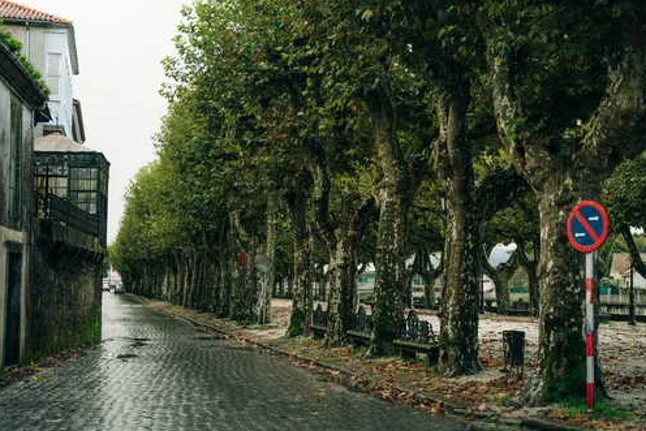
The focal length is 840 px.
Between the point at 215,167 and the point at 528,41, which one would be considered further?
the point at 215,167

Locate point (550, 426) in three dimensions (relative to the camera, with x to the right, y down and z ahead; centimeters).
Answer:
(270, 251, 1007)

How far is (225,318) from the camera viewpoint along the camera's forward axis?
141 feet

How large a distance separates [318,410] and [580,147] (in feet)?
16.6

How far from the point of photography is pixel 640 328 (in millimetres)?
31797

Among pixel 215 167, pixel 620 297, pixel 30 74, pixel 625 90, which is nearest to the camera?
pixel 625 90

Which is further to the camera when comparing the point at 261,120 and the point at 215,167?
the point at 215,167

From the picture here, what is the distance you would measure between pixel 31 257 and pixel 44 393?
247 inches

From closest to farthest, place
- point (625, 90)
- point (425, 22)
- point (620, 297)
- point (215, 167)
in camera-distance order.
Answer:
point (625, 90) < point (425, 22) < point (215, 167) < point (620, 297)

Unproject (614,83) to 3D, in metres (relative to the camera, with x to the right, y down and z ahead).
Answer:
(3.72, -1.68, 10.74)

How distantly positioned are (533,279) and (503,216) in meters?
4.65

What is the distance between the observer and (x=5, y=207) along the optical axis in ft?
55.0

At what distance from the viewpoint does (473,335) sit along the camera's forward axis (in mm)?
15138

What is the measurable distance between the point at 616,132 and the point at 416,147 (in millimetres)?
11519

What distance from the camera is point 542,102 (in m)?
11.8

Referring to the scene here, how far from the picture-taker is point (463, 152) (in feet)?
49.1

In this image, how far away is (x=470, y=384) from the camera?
45.7 feet

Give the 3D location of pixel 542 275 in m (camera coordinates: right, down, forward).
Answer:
(3.01, 0.82, 11.57)

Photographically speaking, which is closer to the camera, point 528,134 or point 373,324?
point 528,134

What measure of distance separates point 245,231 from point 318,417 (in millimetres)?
26338

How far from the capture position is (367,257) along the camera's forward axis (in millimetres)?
59619

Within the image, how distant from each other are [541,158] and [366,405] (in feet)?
14.2

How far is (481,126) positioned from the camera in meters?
16.7
